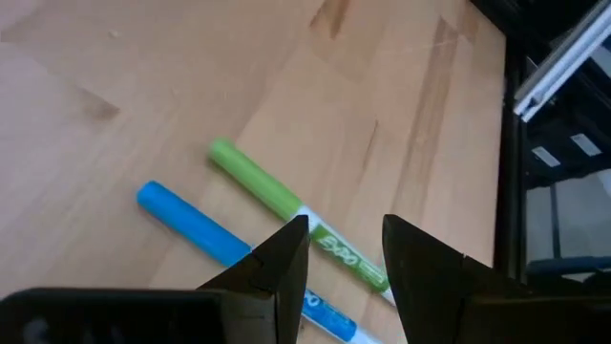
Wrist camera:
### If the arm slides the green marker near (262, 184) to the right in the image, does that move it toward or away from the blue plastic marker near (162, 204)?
Away from.

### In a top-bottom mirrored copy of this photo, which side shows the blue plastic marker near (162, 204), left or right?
Left.

